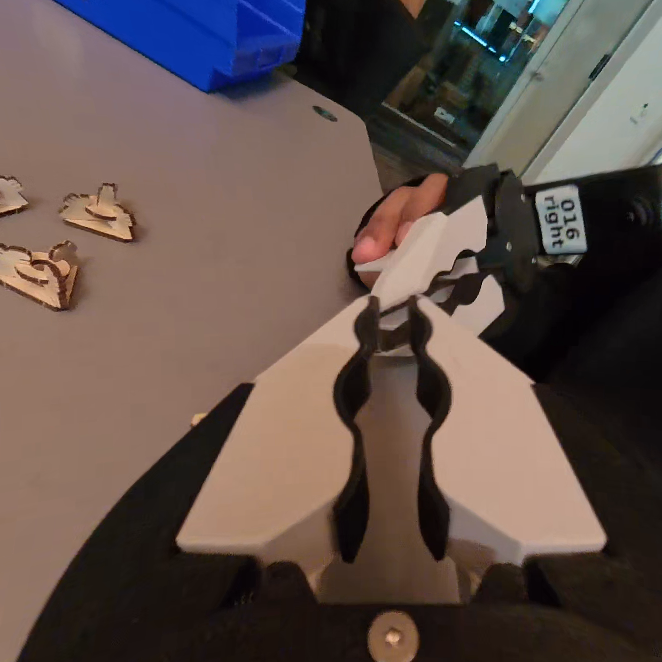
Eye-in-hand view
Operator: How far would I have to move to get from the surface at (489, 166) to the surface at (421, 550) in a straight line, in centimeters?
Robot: About 20.0 centimeters, straight-line.
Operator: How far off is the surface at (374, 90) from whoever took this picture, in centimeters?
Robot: Around 222.0 centimeters.
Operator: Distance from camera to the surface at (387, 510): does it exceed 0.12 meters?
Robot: yes
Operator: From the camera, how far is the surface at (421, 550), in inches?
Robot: Looks like 7.2 inches.
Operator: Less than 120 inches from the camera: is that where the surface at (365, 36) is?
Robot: yes
